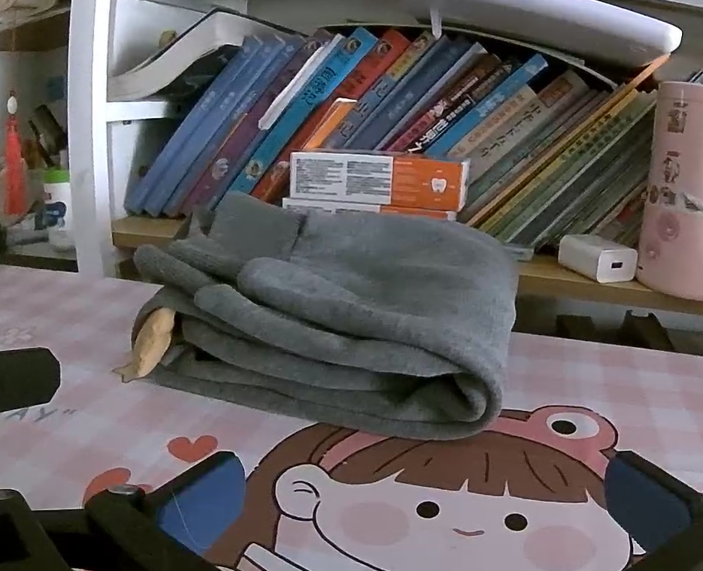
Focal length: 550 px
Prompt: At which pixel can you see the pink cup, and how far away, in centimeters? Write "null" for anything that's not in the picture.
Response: <697, 191>, 33.8cm

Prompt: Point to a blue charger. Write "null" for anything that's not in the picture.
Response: null

